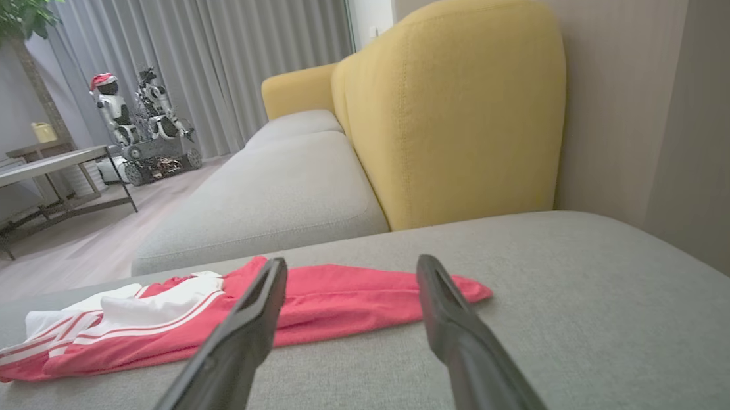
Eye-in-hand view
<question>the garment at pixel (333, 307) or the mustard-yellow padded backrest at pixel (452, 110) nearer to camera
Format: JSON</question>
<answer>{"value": "garment"}</answer>
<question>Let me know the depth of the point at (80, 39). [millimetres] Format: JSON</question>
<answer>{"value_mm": 3192}</answer>
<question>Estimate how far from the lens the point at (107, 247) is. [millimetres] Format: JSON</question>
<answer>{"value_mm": 1620}</answer>
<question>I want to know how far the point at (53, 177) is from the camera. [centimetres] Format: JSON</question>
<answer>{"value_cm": 246.9}</answer>
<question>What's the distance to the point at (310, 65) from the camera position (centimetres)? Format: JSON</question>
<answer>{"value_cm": 356.4}</answer>
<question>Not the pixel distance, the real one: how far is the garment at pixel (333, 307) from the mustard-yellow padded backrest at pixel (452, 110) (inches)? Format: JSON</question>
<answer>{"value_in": 15.6}</answer>
